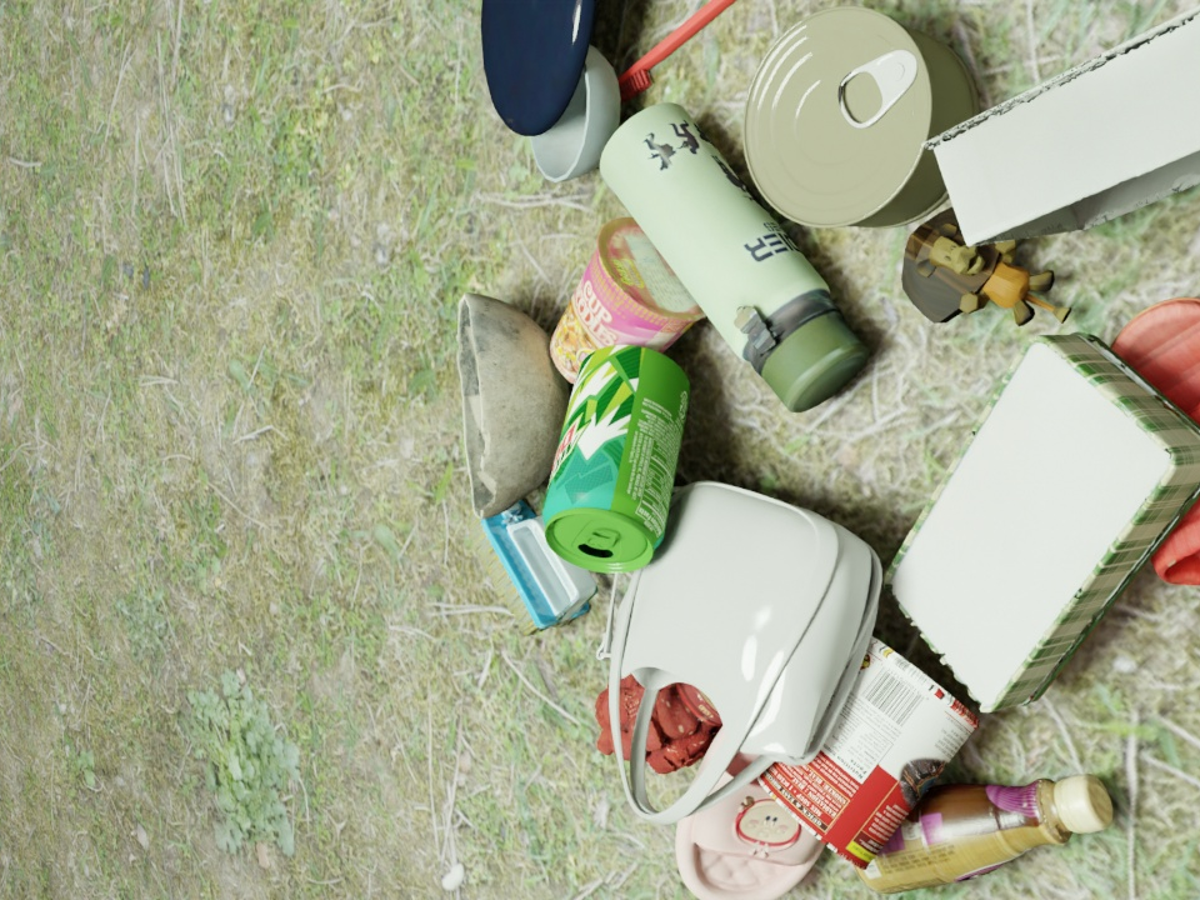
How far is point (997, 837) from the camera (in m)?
0.692
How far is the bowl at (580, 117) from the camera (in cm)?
86.7
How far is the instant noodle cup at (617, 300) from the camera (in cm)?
84.4
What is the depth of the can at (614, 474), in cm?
79.0
